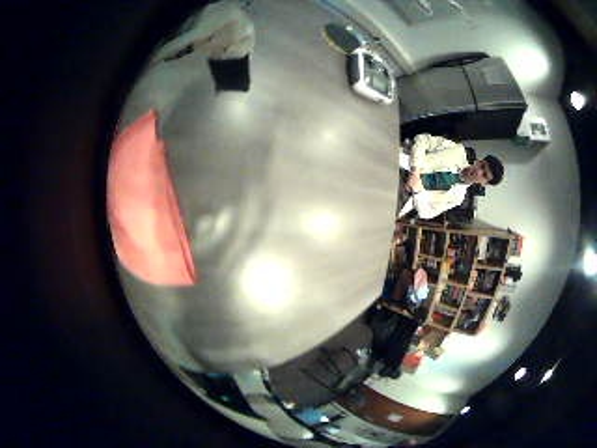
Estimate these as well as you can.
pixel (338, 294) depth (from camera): 12.6 inches.
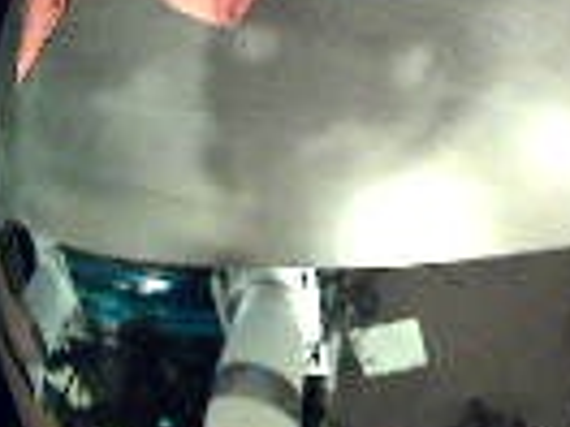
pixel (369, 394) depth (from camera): 60.4 inches.
